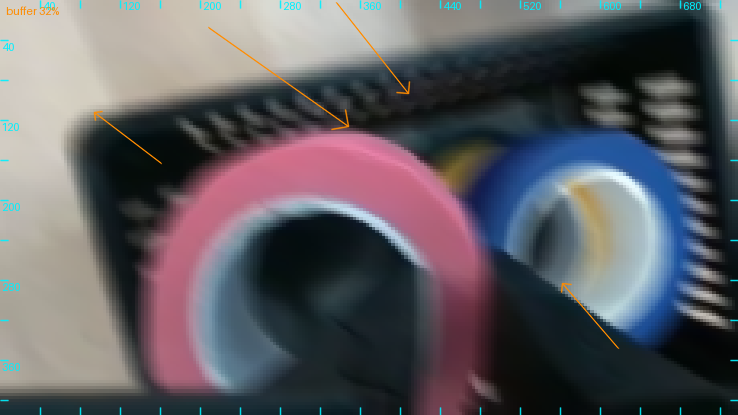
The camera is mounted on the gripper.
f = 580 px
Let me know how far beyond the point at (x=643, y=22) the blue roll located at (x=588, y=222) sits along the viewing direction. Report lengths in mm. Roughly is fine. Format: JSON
{"value_mm": 30}
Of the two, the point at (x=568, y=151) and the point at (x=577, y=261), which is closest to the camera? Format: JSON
{"value": "point at (x=568, y=151)"}
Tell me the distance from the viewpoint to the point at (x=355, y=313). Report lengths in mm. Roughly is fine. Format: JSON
{"value_mm": 78}
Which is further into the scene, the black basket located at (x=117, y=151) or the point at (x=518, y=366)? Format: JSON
{"value": "black basket located at (x=117, y=151)"}
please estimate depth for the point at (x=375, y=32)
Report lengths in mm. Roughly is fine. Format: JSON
{"value_mm": 178}
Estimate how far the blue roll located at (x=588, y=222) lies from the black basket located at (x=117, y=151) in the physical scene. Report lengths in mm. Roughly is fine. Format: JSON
{"value_mm": 127}
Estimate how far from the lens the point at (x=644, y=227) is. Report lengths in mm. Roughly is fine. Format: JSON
{"value_mm": 148}
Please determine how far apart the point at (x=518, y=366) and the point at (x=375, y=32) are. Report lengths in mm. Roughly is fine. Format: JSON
{"value_mm": 127}
